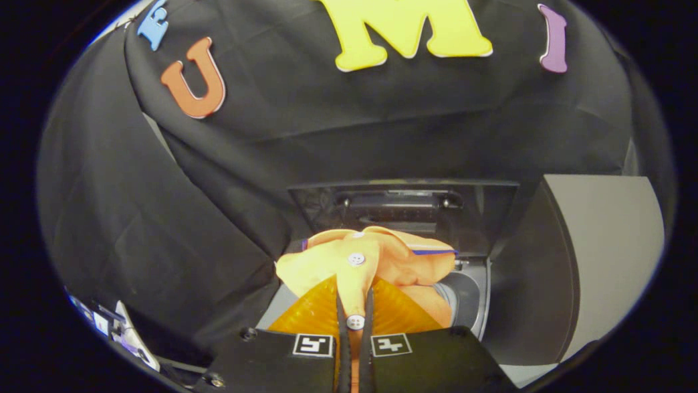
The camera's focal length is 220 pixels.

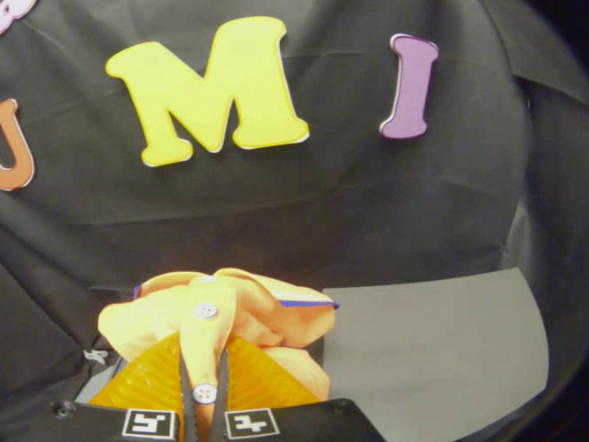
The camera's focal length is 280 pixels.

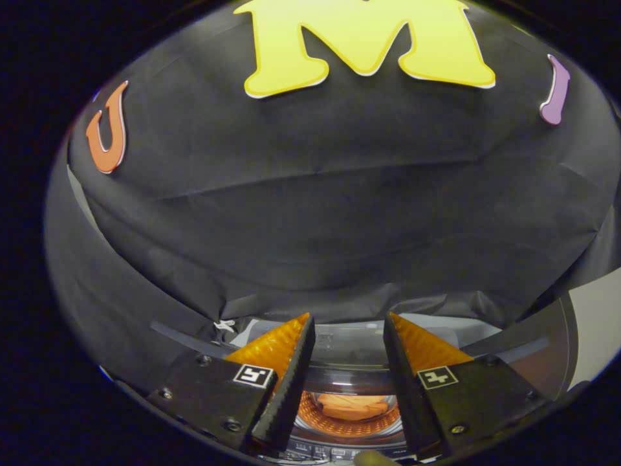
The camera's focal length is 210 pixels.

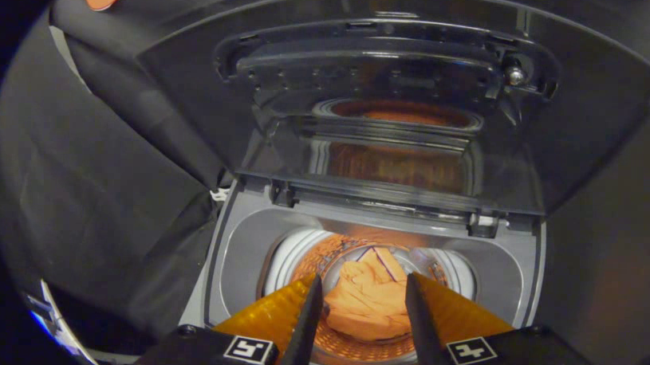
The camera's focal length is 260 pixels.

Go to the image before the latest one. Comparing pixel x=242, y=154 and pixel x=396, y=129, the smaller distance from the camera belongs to pixel x=396, y=129.
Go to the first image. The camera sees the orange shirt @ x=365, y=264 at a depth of 0.125 m.
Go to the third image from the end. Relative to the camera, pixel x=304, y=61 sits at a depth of 0.481 m.
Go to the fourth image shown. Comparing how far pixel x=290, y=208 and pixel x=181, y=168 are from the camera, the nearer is pixel x=290, y=208.
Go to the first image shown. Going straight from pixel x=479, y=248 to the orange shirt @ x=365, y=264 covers 0.292 m.
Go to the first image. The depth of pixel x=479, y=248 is 0.314 m.
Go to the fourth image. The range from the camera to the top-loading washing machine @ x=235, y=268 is 0.286 m.
